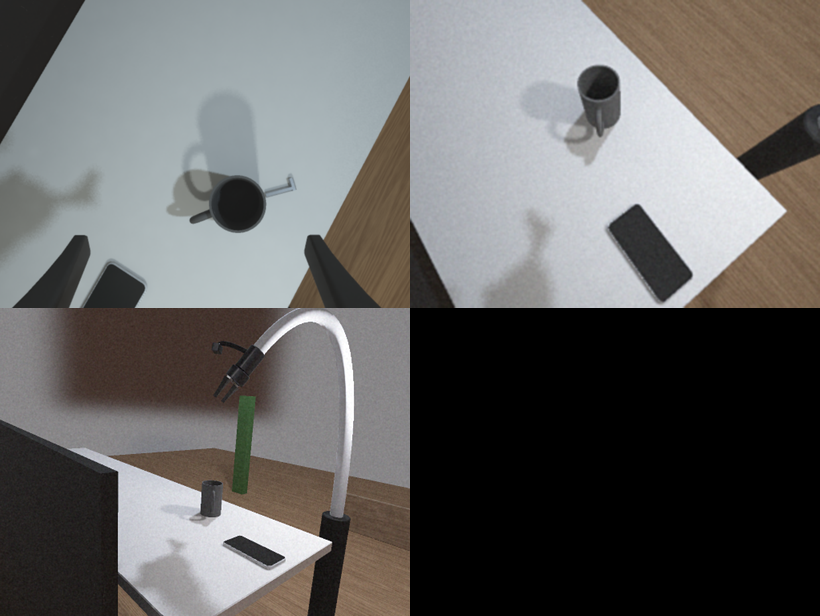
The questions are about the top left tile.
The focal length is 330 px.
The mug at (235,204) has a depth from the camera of 0.514 m.
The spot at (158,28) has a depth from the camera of 0.564 m.
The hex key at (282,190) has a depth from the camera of 0.505 m.
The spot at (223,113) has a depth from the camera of 0.535 m.
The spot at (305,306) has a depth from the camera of 1.110 m.
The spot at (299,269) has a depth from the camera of 0.497 m.
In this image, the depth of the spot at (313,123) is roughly 0.518 m.
